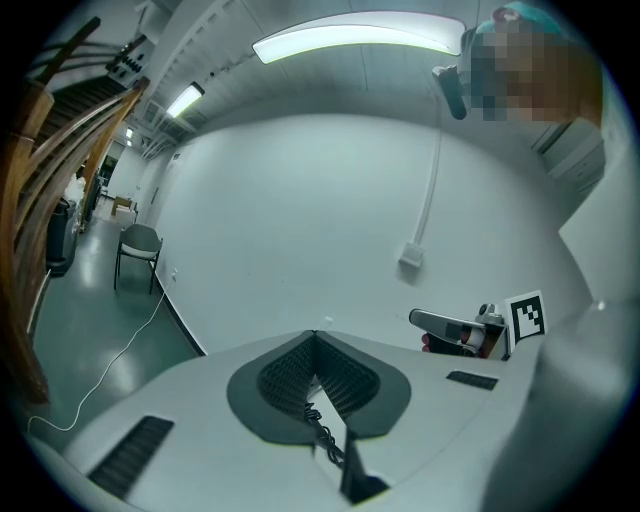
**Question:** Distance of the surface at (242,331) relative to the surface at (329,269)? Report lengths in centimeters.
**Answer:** Approx. 68.6 centimeters

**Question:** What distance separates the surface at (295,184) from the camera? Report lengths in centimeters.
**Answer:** Approx. 86.4 centimeters

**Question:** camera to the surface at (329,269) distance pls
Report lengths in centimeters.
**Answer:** Approx. 72.0 centimeters

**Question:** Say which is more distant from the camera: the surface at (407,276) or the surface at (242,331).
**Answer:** The surface at (242,331)

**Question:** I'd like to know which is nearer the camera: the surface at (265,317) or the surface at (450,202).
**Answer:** The surface at (450,202)

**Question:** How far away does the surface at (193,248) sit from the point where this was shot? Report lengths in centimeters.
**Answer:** Approx. 114.4 centimeters

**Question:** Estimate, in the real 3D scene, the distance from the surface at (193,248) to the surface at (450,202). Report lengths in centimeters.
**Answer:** Approx. 188.9 centimeters

